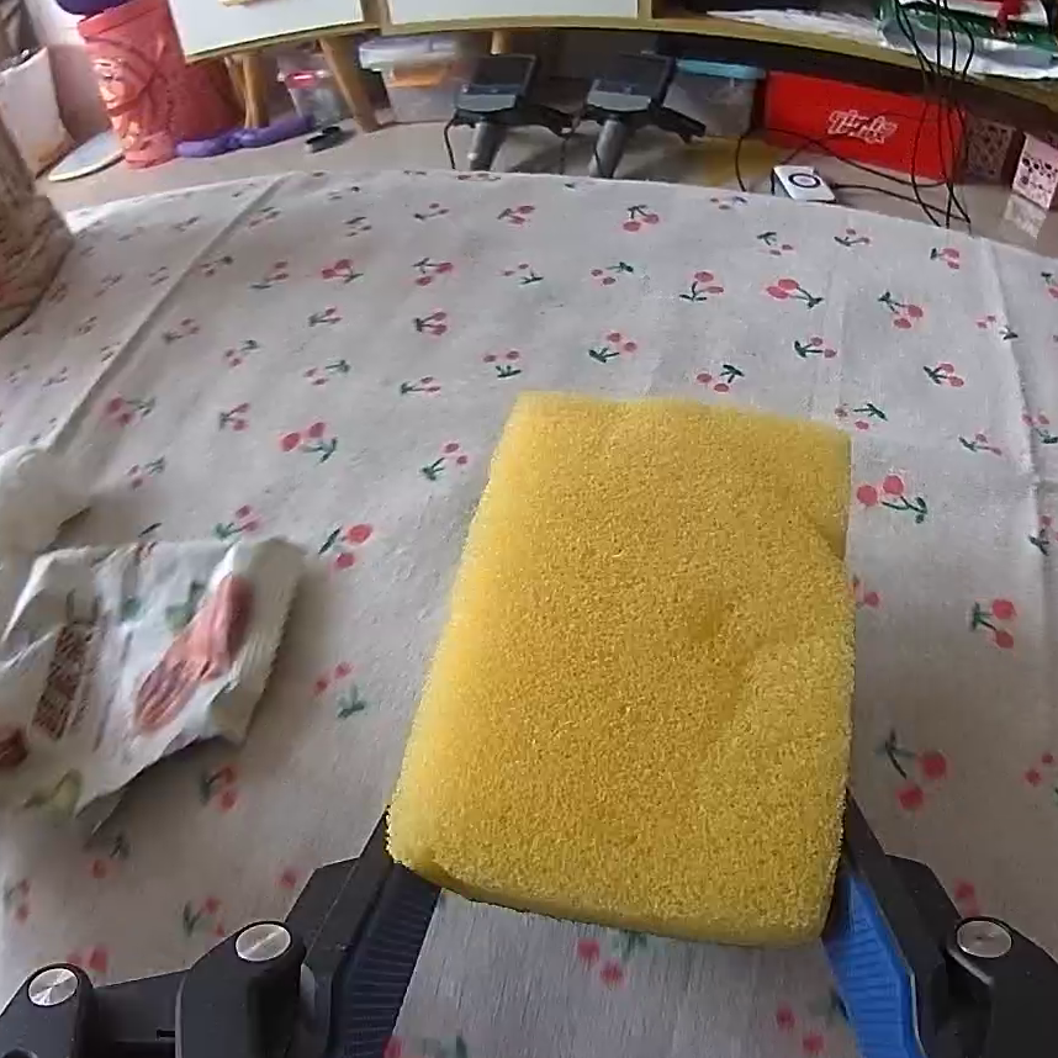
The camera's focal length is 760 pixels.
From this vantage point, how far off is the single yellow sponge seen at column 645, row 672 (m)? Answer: 0.100 metres
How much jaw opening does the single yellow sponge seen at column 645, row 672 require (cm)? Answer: 5.7 centimetres
